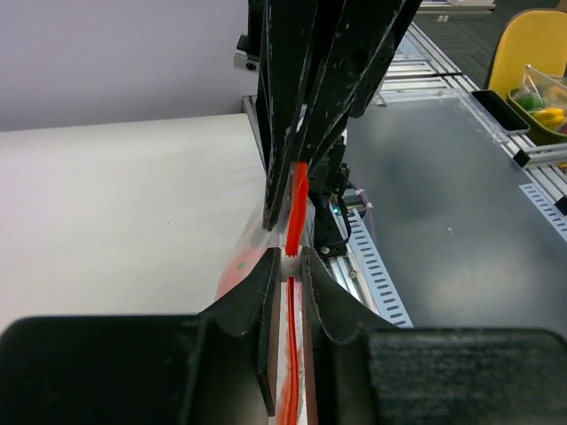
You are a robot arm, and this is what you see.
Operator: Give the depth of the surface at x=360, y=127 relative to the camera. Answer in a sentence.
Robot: The surface at x=360, y=127 sits 71.5 cm from the camera.
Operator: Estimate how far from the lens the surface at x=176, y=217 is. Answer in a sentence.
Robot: From the lens, the surface at x=176, y=217 is about 52.9 cm away.
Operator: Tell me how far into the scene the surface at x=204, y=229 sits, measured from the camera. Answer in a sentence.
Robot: In camera coordinates, the surface at x=204, y=229 has a depth of 52.1 cm.
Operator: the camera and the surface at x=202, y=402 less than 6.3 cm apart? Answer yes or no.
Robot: yes
